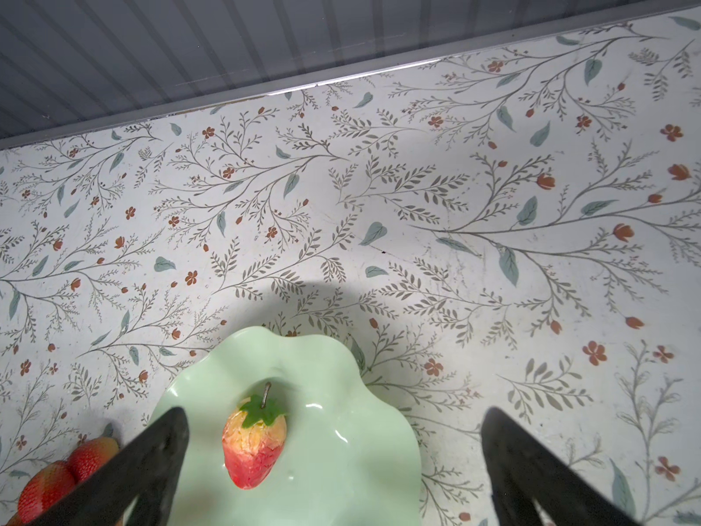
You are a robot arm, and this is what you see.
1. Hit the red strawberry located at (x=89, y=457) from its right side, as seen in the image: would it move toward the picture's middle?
No.
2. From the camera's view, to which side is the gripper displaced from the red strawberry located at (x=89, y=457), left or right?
Right.
